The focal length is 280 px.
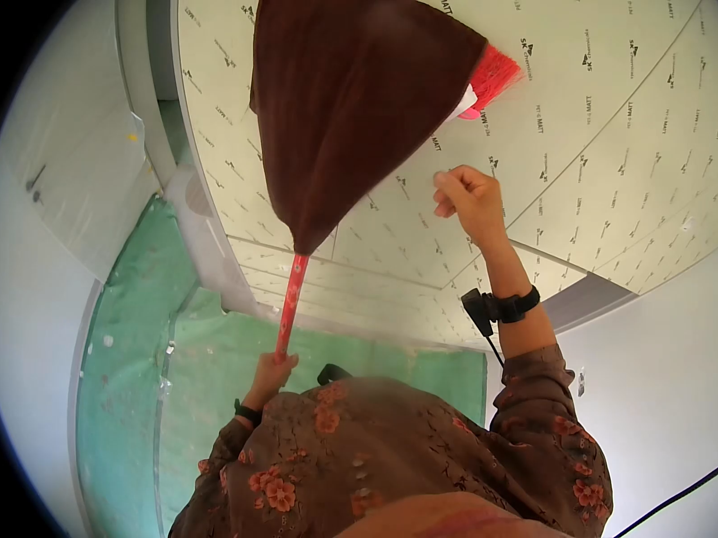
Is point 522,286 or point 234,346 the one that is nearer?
point 522,286

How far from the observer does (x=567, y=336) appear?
2.969ft

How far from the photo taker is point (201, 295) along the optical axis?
1397 millimetres

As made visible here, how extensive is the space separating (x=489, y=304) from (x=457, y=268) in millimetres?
424

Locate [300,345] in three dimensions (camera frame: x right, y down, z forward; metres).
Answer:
(-0.327, 0.410, 1.442)

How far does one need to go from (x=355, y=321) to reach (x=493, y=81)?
118.9 centimetres

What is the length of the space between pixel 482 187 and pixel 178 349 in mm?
1628

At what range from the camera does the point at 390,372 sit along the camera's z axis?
1439 millimetres

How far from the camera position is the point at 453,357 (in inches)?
58.68

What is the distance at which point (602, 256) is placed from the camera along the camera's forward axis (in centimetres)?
53.3

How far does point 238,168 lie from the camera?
0.56 meters

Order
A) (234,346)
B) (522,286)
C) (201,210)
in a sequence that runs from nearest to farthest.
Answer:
(522,286) < (201,210) < (234,346)

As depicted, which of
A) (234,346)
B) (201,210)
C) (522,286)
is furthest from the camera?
(234,346)

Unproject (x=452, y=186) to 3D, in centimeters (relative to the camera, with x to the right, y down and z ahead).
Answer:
(11.1, -10.1, 31.0)

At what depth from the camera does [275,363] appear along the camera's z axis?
494 mm

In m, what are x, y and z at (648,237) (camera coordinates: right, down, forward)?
(0.737, -0.088, 0.408)

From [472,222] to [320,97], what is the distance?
241 millimetres

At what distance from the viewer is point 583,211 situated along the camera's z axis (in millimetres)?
437

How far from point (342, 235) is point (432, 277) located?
30.4 centimetres

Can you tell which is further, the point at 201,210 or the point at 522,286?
the point at 201,210

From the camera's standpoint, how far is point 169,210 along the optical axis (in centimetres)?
151.7

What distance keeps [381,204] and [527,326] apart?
0.39m
